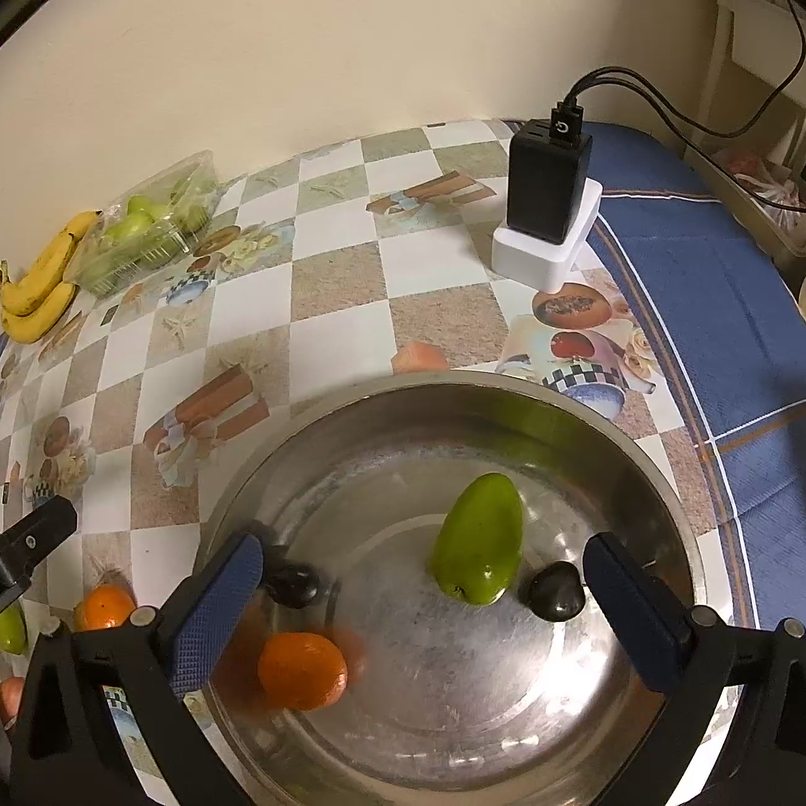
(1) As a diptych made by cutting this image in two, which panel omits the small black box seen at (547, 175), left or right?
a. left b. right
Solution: a. left
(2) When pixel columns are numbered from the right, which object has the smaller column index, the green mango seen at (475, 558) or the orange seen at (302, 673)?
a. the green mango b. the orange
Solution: a. the green mango
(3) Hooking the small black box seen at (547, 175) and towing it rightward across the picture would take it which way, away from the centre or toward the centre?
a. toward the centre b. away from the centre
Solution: b. away from the centre
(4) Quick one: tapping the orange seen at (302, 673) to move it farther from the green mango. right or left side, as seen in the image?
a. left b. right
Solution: b. right
